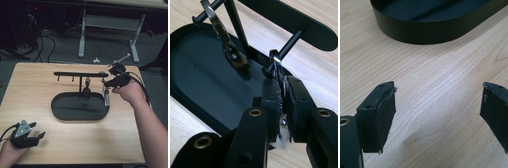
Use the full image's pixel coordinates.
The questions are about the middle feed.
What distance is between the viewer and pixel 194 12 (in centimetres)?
35.5

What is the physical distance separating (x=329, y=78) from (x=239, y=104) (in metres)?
0.178

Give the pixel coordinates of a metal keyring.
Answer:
(276, 69)

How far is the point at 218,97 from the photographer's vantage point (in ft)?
0.976

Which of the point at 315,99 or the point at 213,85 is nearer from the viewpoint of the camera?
the point at 315,99

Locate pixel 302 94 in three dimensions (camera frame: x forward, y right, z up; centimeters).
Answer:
(8.0, 2.6, -0.6)

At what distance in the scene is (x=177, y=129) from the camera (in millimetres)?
296

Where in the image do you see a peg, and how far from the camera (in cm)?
(287, 47), 10.0 cm

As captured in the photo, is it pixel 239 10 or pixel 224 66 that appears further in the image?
pixel 239 10

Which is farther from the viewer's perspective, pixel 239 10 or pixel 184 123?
pixel 239 10

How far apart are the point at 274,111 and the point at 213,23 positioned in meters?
0.089

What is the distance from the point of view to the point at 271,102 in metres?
0.077

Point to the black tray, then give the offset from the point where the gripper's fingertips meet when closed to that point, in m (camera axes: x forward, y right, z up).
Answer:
(173, 45), offset (0.217, -0.185, 0.087)

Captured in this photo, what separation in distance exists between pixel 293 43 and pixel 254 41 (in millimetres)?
226

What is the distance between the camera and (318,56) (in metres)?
0.292

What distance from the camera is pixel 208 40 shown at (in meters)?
0.329

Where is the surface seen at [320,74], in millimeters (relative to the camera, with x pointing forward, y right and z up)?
(282, 129, 18)

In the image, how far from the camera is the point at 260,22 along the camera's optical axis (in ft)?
1.071

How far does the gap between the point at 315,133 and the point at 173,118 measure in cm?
30.1

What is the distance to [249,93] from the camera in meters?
0.290
